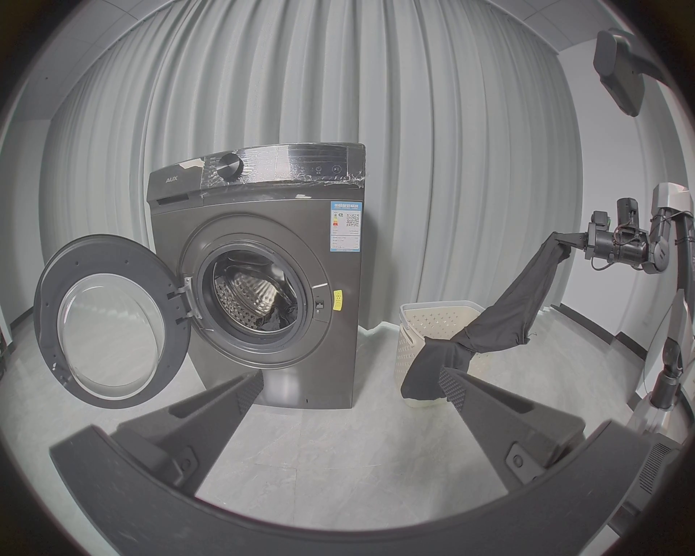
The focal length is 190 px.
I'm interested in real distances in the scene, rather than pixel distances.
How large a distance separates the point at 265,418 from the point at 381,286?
852mm

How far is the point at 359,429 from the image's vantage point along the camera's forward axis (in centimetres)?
55.6

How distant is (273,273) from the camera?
72.4cm

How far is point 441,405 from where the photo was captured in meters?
0.621

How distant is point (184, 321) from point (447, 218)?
123.4 centimetres

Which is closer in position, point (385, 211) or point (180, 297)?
point (180, 297)

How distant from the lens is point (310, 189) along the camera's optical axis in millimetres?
373

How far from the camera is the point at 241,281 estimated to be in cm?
75.7

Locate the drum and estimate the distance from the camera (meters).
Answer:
(278, 319), 0.659 meters

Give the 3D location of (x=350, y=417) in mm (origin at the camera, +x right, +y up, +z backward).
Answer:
(13, -523, -604)

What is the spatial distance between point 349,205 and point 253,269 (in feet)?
1.783

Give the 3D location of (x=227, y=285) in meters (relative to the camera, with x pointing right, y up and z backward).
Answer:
(-0.509, -0.035, -0.725)

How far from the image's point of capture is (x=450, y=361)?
1.600ft

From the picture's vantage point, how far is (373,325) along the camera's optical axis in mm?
1146

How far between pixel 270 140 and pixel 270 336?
0.909 m

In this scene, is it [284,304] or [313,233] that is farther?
[284,304]

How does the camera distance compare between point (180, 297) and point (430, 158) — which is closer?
point (180, 297)

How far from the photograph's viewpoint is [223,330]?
0.497 metres
